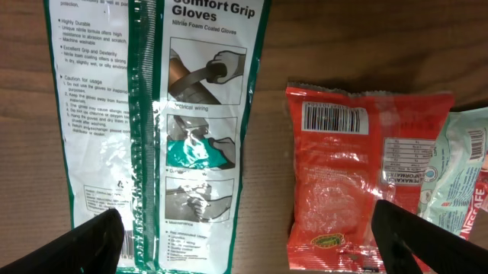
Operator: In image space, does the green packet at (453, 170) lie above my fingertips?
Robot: Yes
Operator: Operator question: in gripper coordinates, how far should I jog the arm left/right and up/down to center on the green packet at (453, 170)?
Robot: Right: 16.9 centimeters, then down: 3.6 centimeters
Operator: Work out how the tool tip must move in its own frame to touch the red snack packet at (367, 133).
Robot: Right: 8.3 centimeters, then up: 0.5 centimeters, then forward: 7.8 centimeters
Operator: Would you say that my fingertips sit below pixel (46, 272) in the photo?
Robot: No
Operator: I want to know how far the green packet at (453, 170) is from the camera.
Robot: 19.7 centimeters
